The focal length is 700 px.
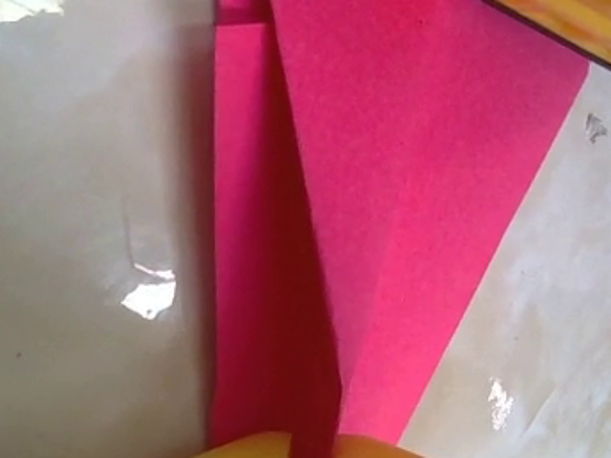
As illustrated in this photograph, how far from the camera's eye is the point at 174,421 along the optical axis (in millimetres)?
84

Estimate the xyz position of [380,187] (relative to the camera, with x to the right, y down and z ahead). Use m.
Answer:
(0.010, -0.006, 0.097)

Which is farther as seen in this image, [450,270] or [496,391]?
[496,391]

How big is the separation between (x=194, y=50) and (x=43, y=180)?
2.2 cm

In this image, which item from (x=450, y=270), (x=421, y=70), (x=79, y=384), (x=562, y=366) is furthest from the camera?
(x=562, y=366)

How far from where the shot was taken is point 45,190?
6.7 centimetres

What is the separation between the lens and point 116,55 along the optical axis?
0.228ft

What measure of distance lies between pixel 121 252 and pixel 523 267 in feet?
0.31

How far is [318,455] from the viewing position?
9.3 cm

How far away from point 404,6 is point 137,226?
47 millimetres

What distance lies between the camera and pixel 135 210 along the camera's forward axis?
0.244ft

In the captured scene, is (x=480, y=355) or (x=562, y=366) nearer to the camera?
(x=480, y=355)

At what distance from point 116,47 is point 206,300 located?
0.103 ft

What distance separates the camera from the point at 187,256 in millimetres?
81

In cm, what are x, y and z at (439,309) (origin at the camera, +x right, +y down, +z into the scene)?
(2.3, 1.4, 12.2)

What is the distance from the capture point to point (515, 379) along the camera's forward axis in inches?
5.89

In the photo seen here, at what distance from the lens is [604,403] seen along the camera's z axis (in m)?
0.19

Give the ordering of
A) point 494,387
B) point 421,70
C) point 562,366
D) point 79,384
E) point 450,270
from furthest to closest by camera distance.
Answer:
point 562,366, point 494,387, point 450,270, point 421,70, point 79,384

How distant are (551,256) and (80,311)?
110 millimetres

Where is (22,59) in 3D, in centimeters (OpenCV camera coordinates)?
(-2.6, -1.5, 6.3)

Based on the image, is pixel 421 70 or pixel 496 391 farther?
pixel 496 391

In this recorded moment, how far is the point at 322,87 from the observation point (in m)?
0.09

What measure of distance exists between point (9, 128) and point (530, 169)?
0.10 metres
